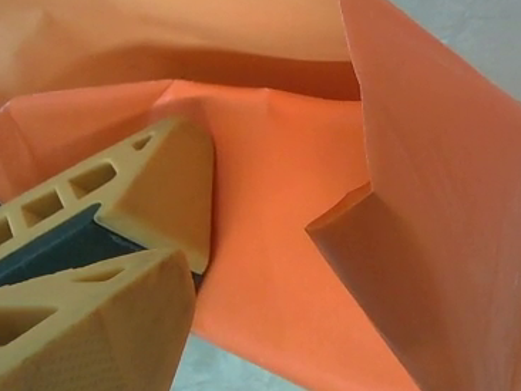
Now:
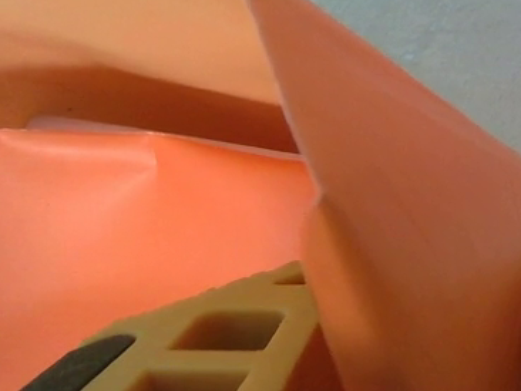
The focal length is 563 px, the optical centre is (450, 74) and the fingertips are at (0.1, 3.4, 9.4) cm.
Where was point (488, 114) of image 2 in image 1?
[514, 89]
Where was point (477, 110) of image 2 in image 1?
[504, 85]
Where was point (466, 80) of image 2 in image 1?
[494, 60]
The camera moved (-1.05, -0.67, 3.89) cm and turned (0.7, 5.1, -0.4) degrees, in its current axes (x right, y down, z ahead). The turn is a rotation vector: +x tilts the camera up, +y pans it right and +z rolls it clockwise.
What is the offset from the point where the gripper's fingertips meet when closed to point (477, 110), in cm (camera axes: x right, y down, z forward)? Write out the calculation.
Same point in image 1: (504, 85)
Lens distortion: small
Without the rotation = (504, 85) rotated by (-0.7, -5.1, 0.4) degrees = (454, 92)
Shift in x = 454 − 477 = -23 px
Pixels from centre = 454 − 450 = 4 px
Depth = (focal length × move right − pixels from centre × move ahead) ÷ shift = (563 × (-1.05) − 4 × 3.89) ÷ (-23) = (-591.15 − 15.56) ÷ (-23) = -606.71 ÷ (-23) = 26.4 cm
Right of the camera = (x − centre x) × depth ÷ focal length = (477 − 450) × 26.4 ÷ 563 = 1.3 cm
Down from the camera = (y − centre y) × depth ÷ focal length = (110 − 74) × 26.4 ÷ 563 = 1.7 cm
Offset = (right, down, depth) − fingertips = (1.3, 1.7, 26.4) − (0.1, 3.4, 9.4) = (1.2, -1.7, 17.0) cm
Between the fingers? no
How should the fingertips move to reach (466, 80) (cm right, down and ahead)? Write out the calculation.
Same point in image 1: (494, 60)
Lens distortion: small
Without the rotation = (494, 60) rotated by (-0.7, -5.1, 0.4) degrees = (444, 67)
Shift in x = 444 − 466 = -22 px
Pixels from centre = 444 − 450 = -6 px
Depth = (focal length × move right − pixels from centre × move ahead) ÷ shift = (563 × (-1.05) − (-6) × 3.89) ÷ (-22) = (-591.15 − (-23.34)) ÷ (-22) = -567.81 ÷ (-22) = 25.8 cm
Right of the camera = (x − centre x) × depth ÷ focal length = (466 − 450) × 25.8 ÷ 563 = 0.7 cm
Down from the camera = (y − centre y) × depth ÷ focal length = (80 − 74) × 25.8 ÷ 563 = 0.3 cm
Offset = (right, down, depth) − fingertips = (0.7, 0.3, 25.8) − (0.1, 3.4, 9.4) = (0.6, -3.1, 16.4) cm
Between the fingers? no
